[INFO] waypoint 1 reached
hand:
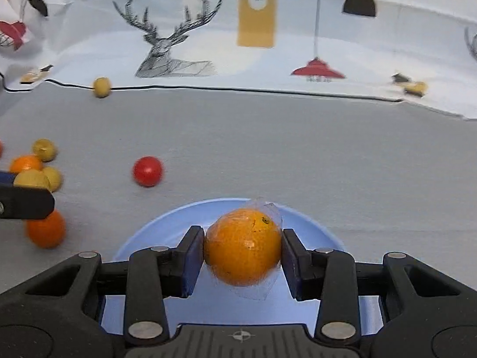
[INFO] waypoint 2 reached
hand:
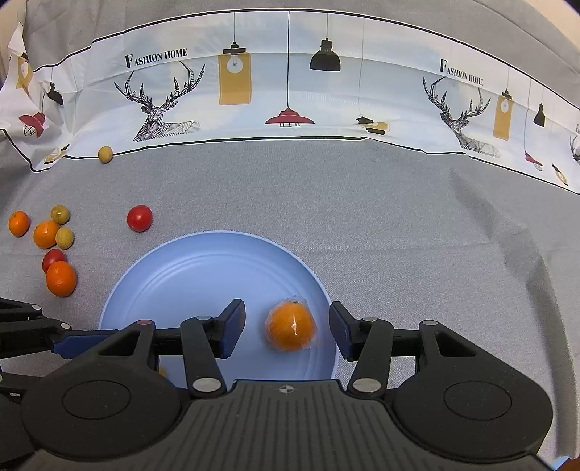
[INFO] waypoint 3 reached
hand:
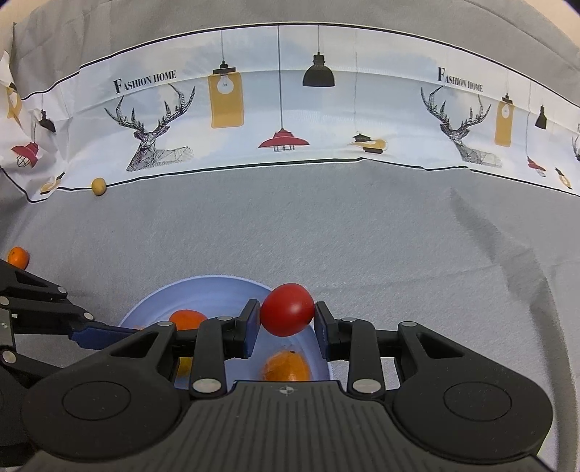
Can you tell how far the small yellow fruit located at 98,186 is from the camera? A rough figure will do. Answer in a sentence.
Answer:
The camera is 14in from the small yellow fruit located at 98,186.
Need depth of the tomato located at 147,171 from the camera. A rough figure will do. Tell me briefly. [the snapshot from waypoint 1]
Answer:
Depth: 12in.
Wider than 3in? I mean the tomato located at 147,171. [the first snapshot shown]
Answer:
No.
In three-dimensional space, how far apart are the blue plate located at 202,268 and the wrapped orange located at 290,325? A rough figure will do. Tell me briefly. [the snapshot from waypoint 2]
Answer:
Roughly 4in.
